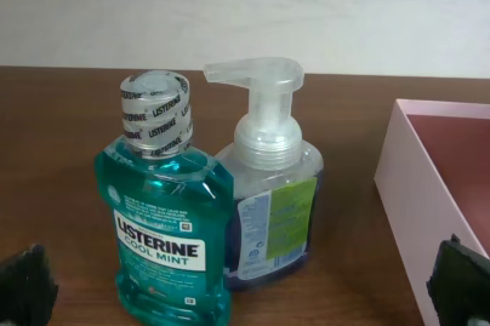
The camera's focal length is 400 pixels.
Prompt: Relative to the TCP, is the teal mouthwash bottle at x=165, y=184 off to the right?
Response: no

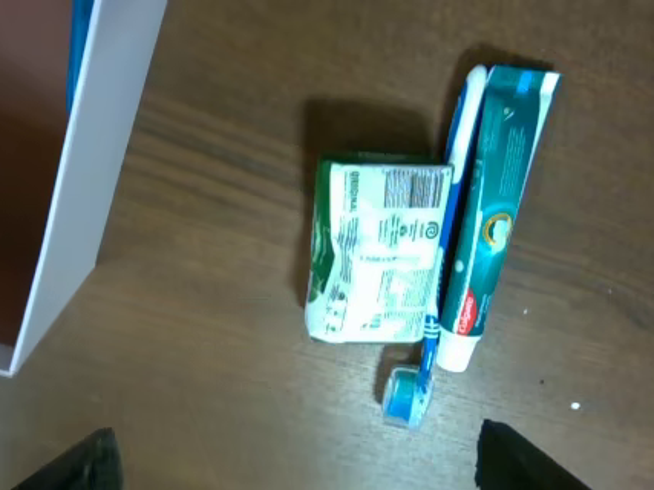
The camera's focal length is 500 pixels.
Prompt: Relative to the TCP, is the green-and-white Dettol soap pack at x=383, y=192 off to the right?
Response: yes

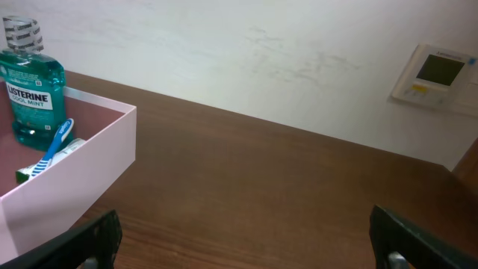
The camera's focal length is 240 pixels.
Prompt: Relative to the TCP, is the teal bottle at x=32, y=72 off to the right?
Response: no

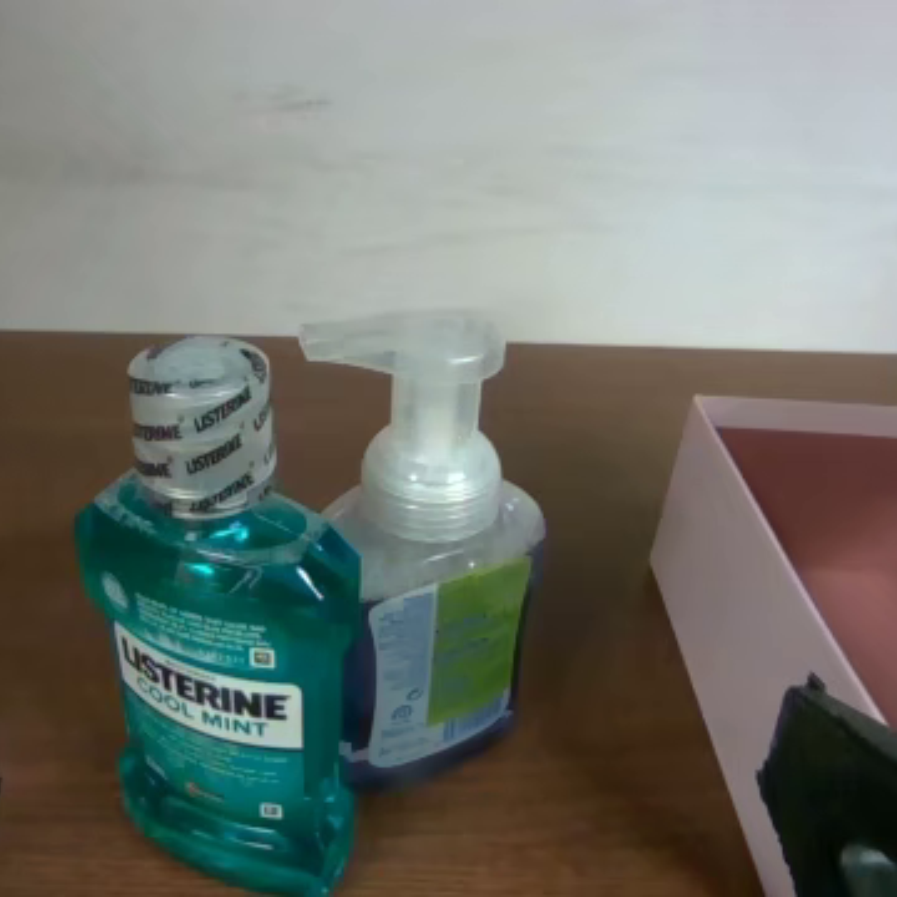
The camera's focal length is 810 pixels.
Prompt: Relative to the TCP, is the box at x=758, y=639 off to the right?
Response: yes

